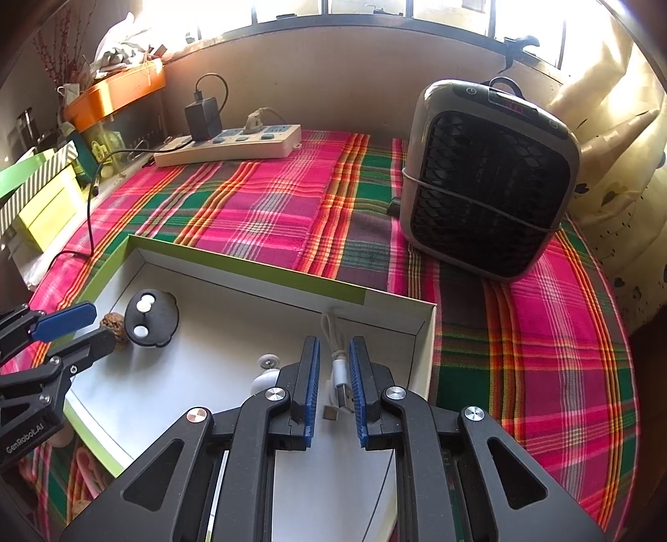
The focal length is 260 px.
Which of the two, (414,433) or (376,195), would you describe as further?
(376,195)

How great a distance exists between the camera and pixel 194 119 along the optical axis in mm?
292

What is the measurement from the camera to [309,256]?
0.19m

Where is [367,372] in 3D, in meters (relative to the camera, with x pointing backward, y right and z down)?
(-0.087, 0.013, 0.033)

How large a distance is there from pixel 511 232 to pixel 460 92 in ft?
0.30

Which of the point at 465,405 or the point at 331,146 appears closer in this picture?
the point at 465,405

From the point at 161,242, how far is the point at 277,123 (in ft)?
1.10

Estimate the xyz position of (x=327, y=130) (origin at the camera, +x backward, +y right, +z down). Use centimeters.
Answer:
(-41.4, -0.8, -27.3)

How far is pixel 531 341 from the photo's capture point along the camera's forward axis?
142 millimetres

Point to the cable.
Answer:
(340, 371)

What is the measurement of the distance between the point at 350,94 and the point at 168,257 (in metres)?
0.39

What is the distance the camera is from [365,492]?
3.73 inches

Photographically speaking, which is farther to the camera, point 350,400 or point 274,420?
point 350,400

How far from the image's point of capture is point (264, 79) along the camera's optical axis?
14.14 inches

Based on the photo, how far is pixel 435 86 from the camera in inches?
4.48

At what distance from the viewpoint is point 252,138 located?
304 mm

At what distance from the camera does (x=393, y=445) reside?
64 mm

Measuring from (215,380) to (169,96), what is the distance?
61.8cm
